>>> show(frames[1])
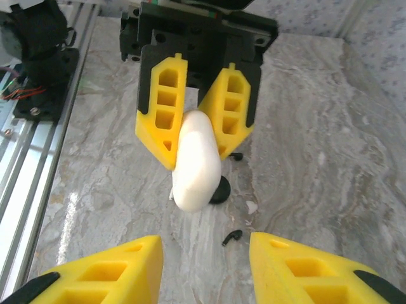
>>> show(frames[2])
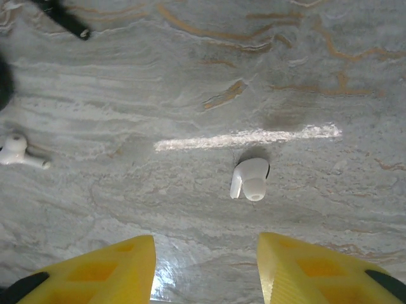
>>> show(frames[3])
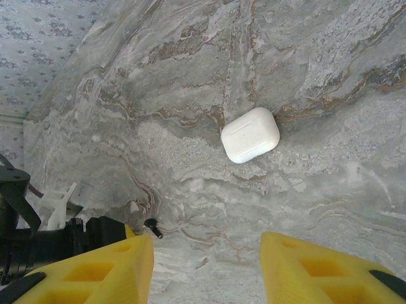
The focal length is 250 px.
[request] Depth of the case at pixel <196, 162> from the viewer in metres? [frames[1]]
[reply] around 0.123 meters
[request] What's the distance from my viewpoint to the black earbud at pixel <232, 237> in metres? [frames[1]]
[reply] around 0.345 meters
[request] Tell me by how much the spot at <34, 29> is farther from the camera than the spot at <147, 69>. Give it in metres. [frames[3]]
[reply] around 0.153 meters
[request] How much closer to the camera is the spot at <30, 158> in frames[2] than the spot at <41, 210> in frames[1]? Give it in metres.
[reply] 0.159 meters
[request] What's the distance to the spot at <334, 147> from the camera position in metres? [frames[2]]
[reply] around 0.124 meters
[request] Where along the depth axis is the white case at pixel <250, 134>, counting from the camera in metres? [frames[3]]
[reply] around 0.240 meters
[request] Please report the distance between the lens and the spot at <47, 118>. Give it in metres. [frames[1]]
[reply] around 0.416 meters
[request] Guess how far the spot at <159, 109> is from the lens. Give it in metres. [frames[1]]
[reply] around 0.138 meters
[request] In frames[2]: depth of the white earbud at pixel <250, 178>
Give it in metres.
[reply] around 0.130 meters
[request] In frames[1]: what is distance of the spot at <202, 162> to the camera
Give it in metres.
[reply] around 0.123 meters
